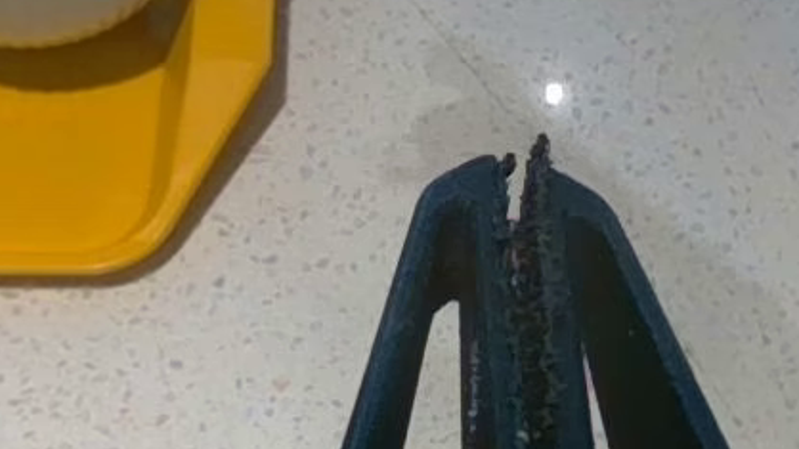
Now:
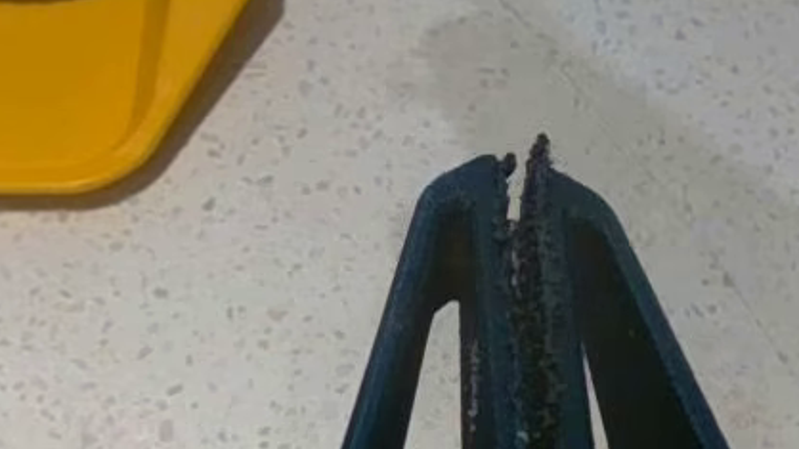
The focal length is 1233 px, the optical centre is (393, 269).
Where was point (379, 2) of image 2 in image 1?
[373, 90]
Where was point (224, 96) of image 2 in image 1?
[232, 179]
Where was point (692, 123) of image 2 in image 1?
[658, 203]
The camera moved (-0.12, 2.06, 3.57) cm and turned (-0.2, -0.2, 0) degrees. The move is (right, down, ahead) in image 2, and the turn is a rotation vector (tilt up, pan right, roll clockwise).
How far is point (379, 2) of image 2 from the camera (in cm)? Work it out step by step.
Match in image 1: (373, 90)
Lens distortion: small
Without the rotation = (373, 90) rotated by (0.2, 0.2, 0) degrees = (377, 86)
Disparity in y = 86 − 2 = 84 px
Pixels from centre = 86 − 269 = -183 px
Depth = (focal length × move down − pixels from centre × move ahead) ÷ disparity = (1233 × 2.06 − (-183) × 3.57) ÷ 84 = (2539.98 − (-653.31)) ÷ 84 = 3193.29 ÷ 84 = 38.0 cm
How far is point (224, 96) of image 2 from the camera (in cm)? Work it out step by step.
Match in image 1: (232, 179)
Lens distortion: small
Without the rotation = (232, 179) rotated by (0.2, 0.2, 0) degrees = (236, 175)
Disparity in y = 175 − 96 = 79 px
Pixels from centre = 175 − 269 = -94 px
Depth = (focal length × move down − pixels from centre × move ahead) ÷ disparity = (1233 × 2.06 − (-94) × 3.57) ÷ 79 = (2539.98 − (-335.58)) ÷ 79 = 2875.56 ÷ 79 = 36.4 cm
